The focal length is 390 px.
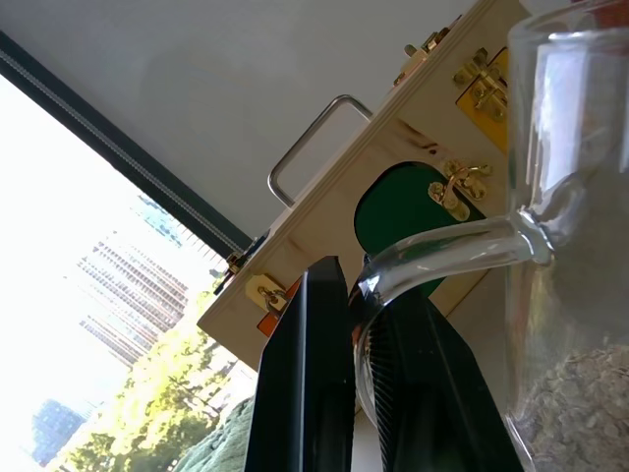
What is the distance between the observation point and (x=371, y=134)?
23.6 cm

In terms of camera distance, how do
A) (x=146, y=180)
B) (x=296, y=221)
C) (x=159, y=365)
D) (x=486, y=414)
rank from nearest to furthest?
(x=486, y=414) < (x=296, y=221) < (x=146, y=180) < (x=159, y=365)

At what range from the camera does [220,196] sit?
23.95 inches

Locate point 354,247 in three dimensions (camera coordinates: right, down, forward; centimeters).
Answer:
(2.4, 0.4, 24.6)

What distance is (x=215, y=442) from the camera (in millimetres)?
335

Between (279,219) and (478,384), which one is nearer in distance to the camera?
(478,384)

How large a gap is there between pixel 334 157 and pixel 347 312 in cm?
18.8

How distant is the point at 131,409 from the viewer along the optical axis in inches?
44.82

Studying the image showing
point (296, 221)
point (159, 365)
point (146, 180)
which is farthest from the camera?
point (159, 365)

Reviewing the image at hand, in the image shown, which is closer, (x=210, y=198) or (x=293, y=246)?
(x=293, y=246)

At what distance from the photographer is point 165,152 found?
23.33 inches

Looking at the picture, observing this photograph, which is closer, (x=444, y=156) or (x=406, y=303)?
(x=406, y=303)

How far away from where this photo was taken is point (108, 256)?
1124 millimetres

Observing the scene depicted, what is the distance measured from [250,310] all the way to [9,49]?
0.59 m

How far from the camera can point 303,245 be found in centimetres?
24.4

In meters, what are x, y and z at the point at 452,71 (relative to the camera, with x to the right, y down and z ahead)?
(0.084, -0.104, 0.236)

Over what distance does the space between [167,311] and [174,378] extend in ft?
0.67

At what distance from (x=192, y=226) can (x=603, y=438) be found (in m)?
0.57

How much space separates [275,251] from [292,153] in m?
0.08

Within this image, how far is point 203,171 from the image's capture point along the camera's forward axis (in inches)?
23.64

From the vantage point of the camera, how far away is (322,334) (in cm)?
6.5

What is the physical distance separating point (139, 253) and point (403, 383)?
121.1 centimetres

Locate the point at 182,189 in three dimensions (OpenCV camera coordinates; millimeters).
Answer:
(-207, -80, 599)
